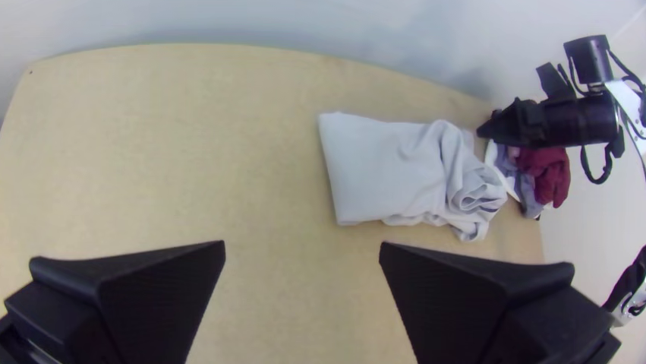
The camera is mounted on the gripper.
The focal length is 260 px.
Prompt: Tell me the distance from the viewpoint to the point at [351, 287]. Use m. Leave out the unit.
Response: 0.305

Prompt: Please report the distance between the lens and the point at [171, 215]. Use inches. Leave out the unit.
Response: 10.0

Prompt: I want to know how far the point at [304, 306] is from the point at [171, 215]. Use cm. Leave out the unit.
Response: 18.3

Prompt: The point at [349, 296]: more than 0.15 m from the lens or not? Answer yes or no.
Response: yes

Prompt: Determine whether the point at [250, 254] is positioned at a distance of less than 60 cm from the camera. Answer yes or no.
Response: yes

